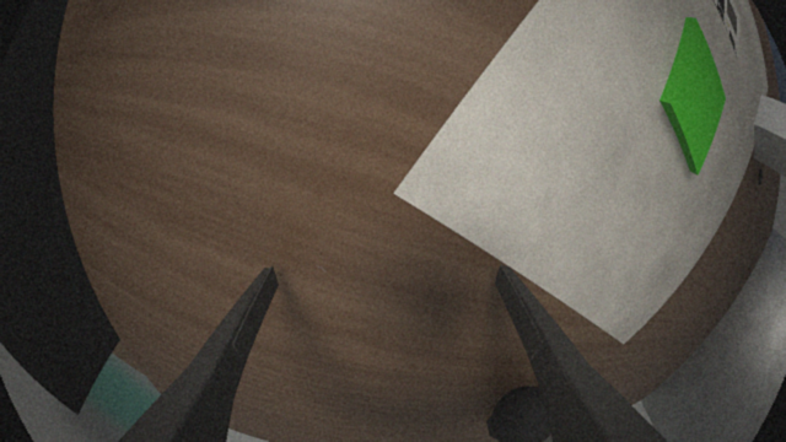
For the tool tip to get to the ball, move it 9.4 cm right, 12.4 cm down and 2.5 cm back.
The gripper is lined up with the spot at pixel (x=559, y=302) once it moves 9.6 cm right and 3.3 cm down.
The spot at pixel (x=559, y=302) lies ahead of the gripper tips, along the gripper axis, by 0.8 cm.
Only counting the approach direction, the spot at pixel (x=587, y=217) is forward of the fingertip plane by 0.7 cm.
The along-axis distance from the fingertips to the spot at pixel (x=477, y=101) works out to 0.6 cm.
In the plane at right angles to the fingers, the tool must move to align with the spot at pixel (x=587, y=217) by 9.0 cm right and 2.1 cm up.
To aim the arm at the spot at pixel (x=477, y=101), jog it 2.9 cm right and 6.4 cm up.
